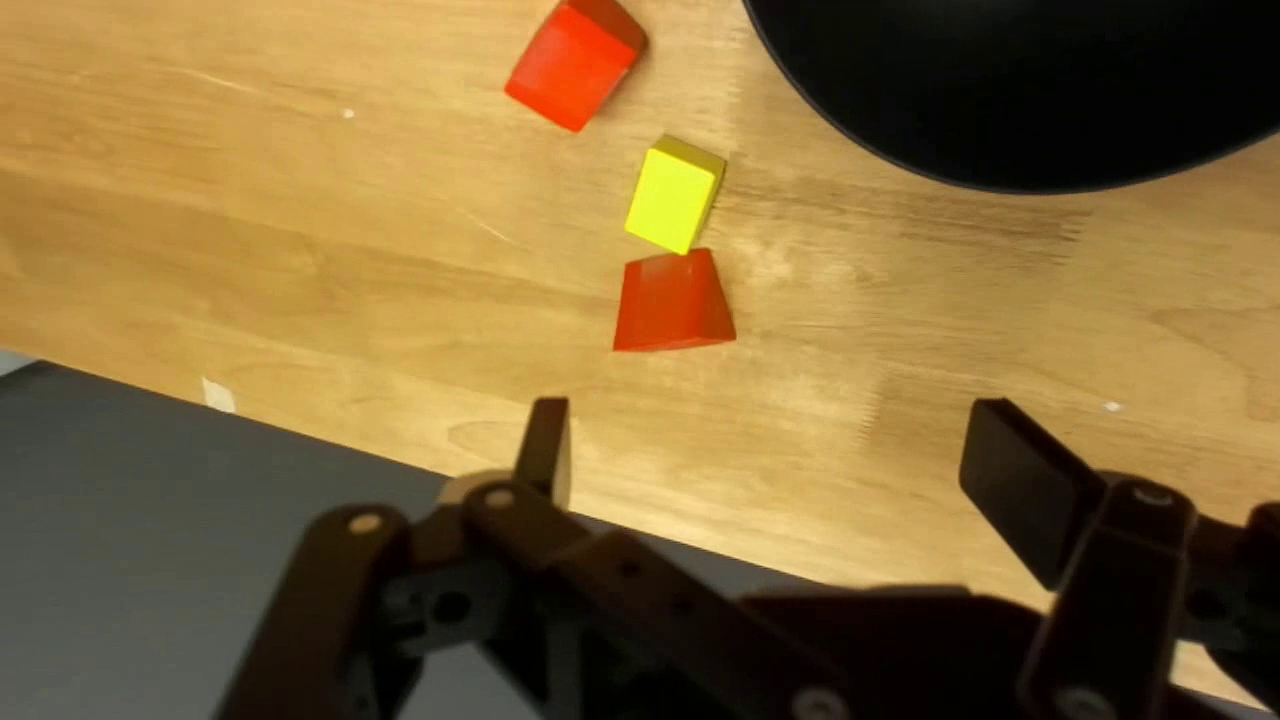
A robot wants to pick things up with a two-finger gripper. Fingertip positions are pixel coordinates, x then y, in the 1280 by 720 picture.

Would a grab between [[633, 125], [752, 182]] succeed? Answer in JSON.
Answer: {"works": true}

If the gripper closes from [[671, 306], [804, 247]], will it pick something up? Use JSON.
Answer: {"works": false, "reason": "misses"}

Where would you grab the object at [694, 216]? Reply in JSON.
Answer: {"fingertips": [[622, 166], [737, 214]]}

